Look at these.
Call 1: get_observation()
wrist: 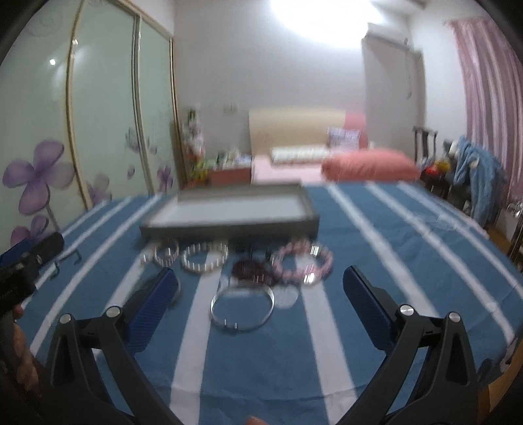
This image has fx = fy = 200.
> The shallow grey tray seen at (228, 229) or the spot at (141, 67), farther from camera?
The spot at (141, 67)
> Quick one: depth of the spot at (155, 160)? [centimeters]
Approx. 168.1 cm
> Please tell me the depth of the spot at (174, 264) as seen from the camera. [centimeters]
Approx. 28.2 cm
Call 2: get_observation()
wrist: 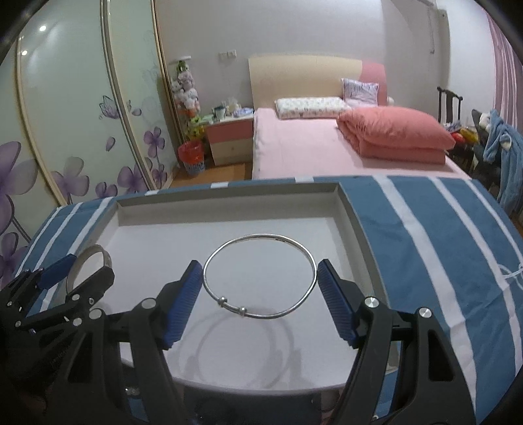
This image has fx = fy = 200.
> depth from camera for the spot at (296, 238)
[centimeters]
Approx. 21.1 cm
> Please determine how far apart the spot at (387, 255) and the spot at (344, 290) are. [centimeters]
Approx. 13.6 cm
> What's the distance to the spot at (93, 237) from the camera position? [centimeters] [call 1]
Approx. 36.0 cm
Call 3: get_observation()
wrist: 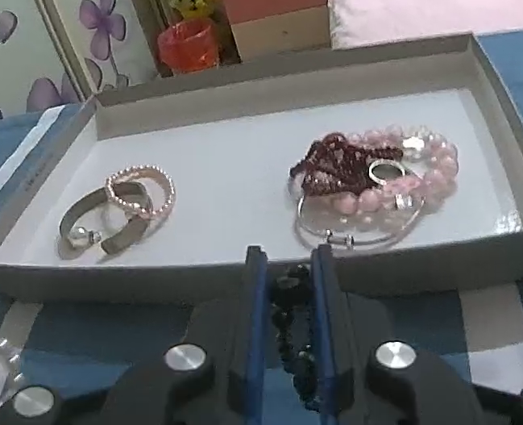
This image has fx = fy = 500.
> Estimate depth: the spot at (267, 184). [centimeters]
Approx. 31.1 cm
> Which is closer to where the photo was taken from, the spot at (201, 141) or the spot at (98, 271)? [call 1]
The spot at (98, 271)
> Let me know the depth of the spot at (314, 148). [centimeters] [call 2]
Approx. 108.9 cm
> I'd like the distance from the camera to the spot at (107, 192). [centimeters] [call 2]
Approx. 101.4 cm
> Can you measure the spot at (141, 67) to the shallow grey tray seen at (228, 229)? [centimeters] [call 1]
Approx. 190.7 cm
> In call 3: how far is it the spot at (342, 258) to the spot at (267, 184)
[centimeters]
Approx. 11.6 cm
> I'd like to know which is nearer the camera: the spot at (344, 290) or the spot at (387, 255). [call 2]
The spot at (344, 290)
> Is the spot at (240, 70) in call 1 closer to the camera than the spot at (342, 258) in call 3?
No
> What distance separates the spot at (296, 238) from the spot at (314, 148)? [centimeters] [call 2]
Approx. 100.3 cm
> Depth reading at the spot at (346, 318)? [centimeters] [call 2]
Approx. 7.1 cm
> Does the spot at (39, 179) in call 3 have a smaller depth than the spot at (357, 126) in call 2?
Yes
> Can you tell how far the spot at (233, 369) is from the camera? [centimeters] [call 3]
Approx. 8.3 cm
